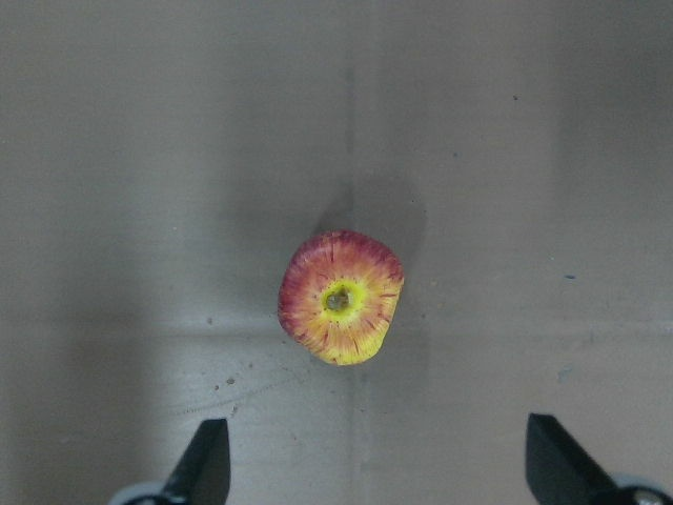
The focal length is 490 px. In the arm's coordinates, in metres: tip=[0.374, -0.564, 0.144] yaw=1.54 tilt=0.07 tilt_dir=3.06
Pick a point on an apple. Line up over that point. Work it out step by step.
Apple: pixel (344, 279)
Where the gripper would land: (363, 364)
Error right in the picture ~ -0.009 m
Error up in the picture ~ 0.044 m
Picture right, in the arm's axes = (cos(yaw), sin(yaw)) = (cos(1.54), sin(1.54)) = (0.031, 1.000)
Picture up, in the arm's axes = (-sin(yaw), cos(yaw)) = (-1.000, 0.031)
Move = error right * picture right + error up * picture up = -0.009 * (0.031, 1.000) + 0.044 * (-1.000, 0.031) = (-0.044, -0.008) m
New position = tip + move = (0.374, -0.564) + (-0.044, -0.008) = (0.330, -0.572) m
Distance to move = sqrt((-0.044)**2 + (-0.008)**2) = 0.045 m
Already lined up (within 0.02 m)? 0.045 >= 0.02, so no
